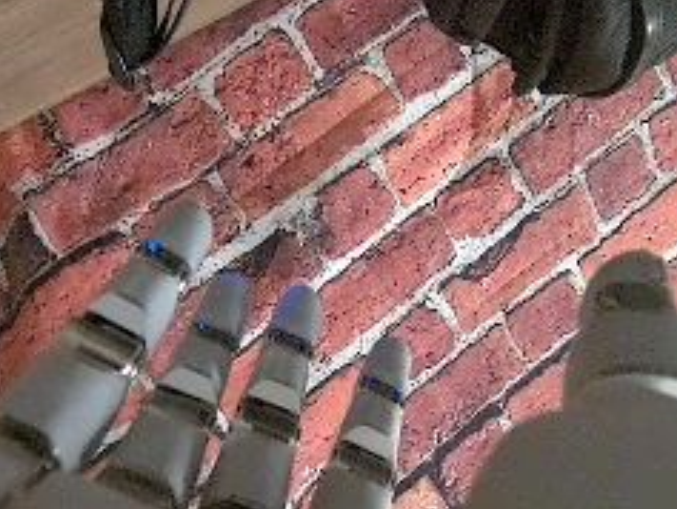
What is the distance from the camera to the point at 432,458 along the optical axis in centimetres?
63.6

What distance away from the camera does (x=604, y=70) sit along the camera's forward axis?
28.6 cm

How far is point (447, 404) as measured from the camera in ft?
2.119

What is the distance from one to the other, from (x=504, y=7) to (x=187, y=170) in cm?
35.4

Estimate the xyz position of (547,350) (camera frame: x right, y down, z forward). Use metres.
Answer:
(0.223, 0.099, 0.681)

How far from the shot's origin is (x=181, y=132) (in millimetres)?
586

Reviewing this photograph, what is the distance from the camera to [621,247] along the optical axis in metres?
0.706

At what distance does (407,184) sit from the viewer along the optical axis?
643mm

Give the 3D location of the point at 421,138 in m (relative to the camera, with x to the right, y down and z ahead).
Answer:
(0.080, -0.099, 0.650)

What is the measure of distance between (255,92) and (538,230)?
1.037 ft

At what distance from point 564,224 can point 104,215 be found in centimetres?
46.0

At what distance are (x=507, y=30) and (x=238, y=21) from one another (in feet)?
1.130

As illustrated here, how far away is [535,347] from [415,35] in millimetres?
315

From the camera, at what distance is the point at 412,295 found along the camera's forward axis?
2.103 ft

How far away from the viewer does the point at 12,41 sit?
428mm

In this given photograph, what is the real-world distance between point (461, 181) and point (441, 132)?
49mm

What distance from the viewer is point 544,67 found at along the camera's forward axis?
306 mm

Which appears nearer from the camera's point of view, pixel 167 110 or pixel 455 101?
pixel 167 110

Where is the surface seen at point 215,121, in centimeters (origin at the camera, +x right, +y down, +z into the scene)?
(-11.2, -10.6, 59.4)
